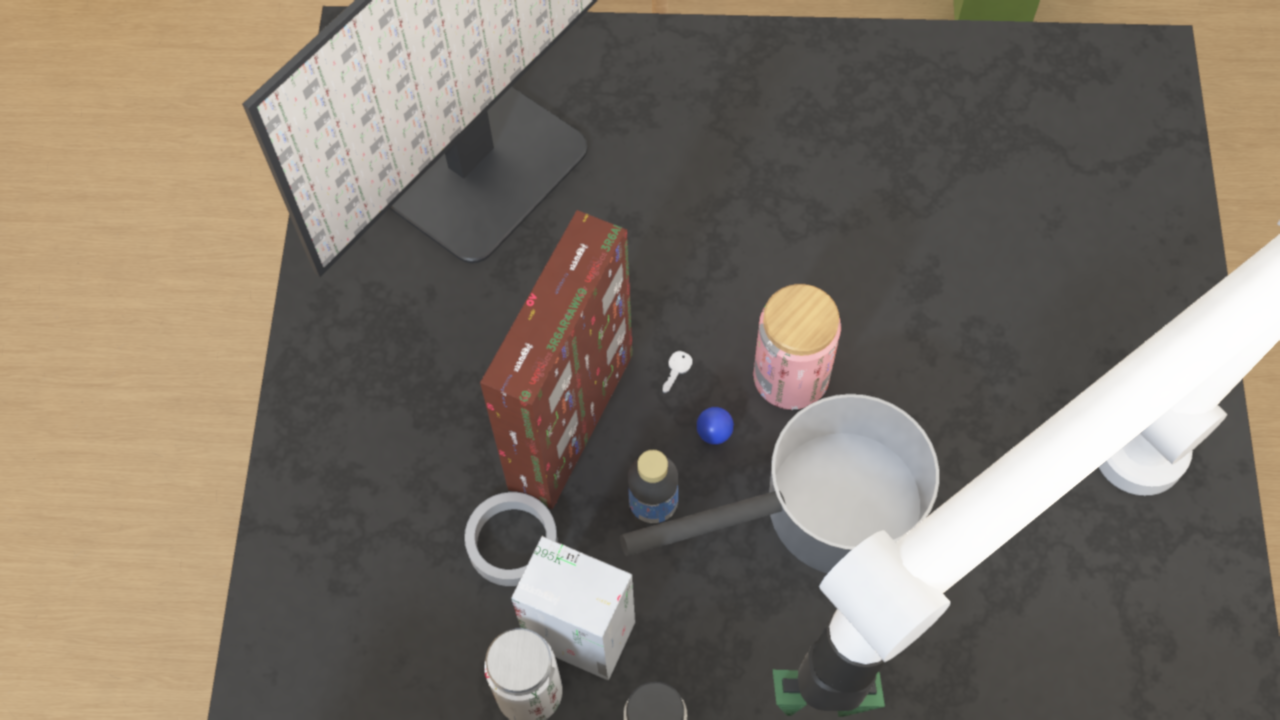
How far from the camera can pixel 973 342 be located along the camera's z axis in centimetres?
172.8

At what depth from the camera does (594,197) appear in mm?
1818

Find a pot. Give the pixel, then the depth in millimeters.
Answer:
[829, 483], 1653 millimeters

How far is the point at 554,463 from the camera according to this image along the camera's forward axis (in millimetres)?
1573

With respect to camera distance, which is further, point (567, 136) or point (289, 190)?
point (567, 136)

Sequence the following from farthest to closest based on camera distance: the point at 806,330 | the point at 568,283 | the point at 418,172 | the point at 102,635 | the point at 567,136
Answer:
the point at 102,635 > the point at 567,136 > the point at 418,172 > the point at 806,330 > the point at 568,283

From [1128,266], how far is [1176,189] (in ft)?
0.411

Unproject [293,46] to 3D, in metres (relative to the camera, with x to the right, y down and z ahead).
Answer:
(-0.631, -0.571, 2.791)

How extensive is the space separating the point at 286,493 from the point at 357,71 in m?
0.474

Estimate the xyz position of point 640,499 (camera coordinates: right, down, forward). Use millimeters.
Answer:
(1, 143, 1571)

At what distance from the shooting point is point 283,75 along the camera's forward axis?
1388 millimetres

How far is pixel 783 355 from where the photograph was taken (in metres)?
1.581

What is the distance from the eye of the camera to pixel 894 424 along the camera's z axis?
5.310ft

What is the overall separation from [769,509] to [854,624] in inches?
11.51

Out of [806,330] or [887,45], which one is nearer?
[806,330]

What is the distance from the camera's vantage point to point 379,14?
4.774ft

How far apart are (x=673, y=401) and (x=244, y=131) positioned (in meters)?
1.329

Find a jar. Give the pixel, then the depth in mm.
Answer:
(523,675), 1440 mm

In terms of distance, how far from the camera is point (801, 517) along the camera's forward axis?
1.637m
